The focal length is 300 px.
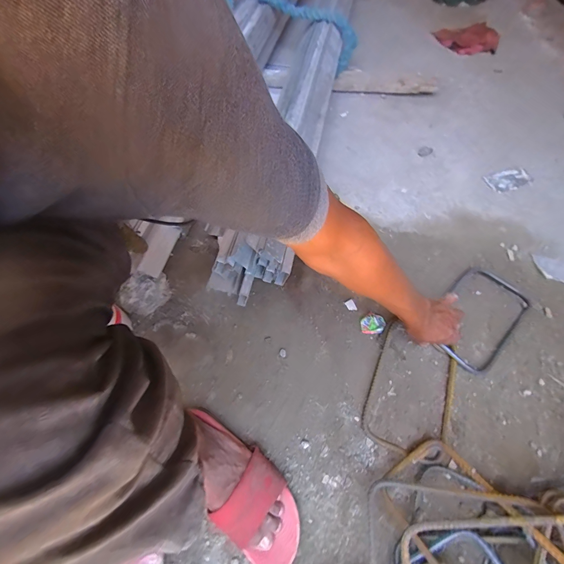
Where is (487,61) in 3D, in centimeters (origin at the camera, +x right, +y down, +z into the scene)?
(84.1, -90.6, 123.4)

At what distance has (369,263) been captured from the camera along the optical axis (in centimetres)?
34.7

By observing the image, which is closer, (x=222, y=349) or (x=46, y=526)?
(x=46, y=526)

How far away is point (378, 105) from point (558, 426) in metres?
1.104

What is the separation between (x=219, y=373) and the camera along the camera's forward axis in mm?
600

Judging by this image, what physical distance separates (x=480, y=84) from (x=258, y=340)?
1318 mm

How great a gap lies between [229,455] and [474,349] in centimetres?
52.3

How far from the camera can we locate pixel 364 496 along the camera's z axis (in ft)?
1.639

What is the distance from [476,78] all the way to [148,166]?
4.943 feet

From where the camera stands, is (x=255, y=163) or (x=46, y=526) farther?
(x=255, y=163)

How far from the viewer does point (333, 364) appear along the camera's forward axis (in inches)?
24.01

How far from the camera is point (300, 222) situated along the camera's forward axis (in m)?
0.264

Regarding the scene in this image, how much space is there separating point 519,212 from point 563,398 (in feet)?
1.604

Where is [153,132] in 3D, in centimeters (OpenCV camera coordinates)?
(-6.8, -7.8, 15.8)

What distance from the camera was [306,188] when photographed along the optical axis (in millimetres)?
257

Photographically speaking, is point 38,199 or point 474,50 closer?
point 38,199

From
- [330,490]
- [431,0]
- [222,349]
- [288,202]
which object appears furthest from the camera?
[431,0]

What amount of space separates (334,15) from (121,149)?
4.568 feet

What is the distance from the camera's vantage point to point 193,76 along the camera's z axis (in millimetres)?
147

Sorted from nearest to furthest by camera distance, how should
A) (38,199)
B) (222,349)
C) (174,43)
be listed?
(174,43), (38,199), (222,349)

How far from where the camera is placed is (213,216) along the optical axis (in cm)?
25.8

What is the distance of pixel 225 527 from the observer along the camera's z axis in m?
0.435

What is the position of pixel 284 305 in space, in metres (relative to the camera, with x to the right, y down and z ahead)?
(0.005, 0.054, 0.682)
